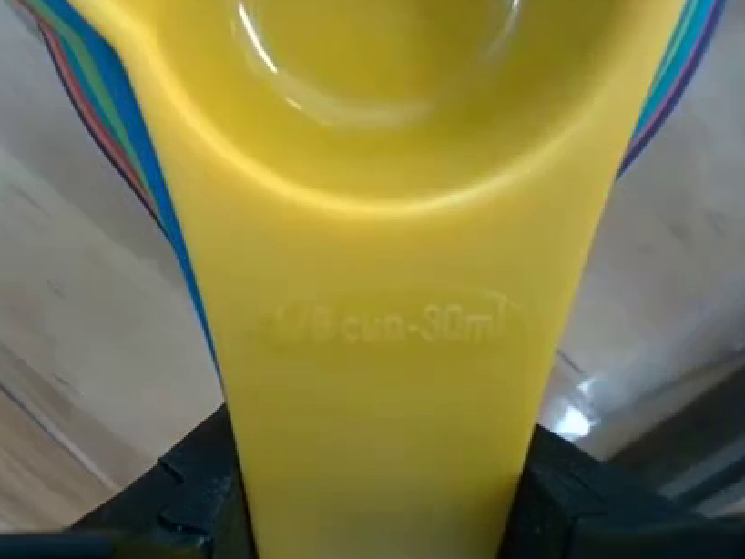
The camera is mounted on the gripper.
1. Quick sanity check: is the small yellow plastic measuring cup closer than 4 inches to the end effector tips? Return a boolean.
True
